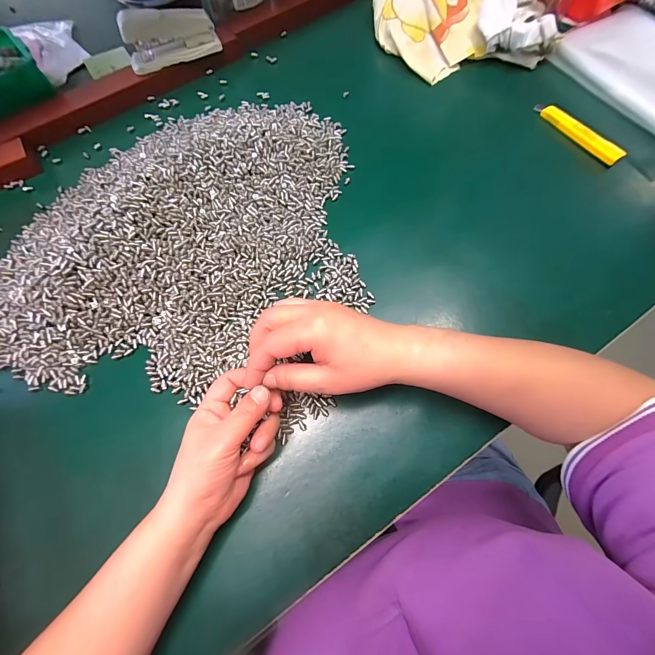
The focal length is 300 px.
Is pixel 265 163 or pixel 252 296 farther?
pixel 265 163

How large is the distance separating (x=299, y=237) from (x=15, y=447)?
350 millimetres

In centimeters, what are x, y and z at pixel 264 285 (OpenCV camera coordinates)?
(-6.9, -4.6, 33.5)

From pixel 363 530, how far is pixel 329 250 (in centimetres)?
27.7

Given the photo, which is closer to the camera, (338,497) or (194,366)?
(338,497)

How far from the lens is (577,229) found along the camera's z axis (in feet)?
1.613

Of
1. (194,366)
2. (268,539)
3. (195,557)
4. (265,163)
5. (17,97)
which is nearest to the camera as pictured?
(195,557)

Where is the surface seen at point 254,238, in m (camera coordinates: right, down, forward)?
(-0.085, -0.103, 0.352)

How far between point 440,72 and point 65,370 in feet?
2.019

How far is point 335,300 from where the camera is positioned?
327 millimetres

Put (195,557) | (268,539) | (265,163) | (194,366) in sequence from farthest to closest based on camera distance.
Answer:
(265,163) > (194,366) > (268,539) > (195,557)

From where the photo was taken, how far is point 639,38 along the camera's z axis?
46.1 centimetres

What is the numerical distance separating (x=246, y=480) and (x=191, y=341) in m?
0.146

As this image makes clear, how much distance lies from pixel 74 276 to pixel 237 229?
172 millimetres

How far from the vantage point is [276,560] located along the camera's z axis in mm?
252

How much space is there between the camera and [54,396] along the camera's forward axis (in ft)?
1.003

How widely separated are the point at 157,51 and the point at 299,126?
23.4 centimetres

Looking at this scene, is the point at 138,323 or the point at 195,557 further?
the point at 138,323

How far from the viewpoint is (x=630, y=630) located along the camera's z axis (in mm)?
151

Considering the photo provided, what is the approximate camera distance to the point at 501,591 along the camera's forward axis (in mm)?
198

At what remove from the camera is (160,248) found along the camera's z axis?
32.9 centimetres

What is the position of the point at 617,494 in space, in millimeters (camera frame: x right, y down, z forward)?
(194, 112, 203)

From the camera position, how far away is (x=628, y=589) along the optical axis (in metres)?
0.162
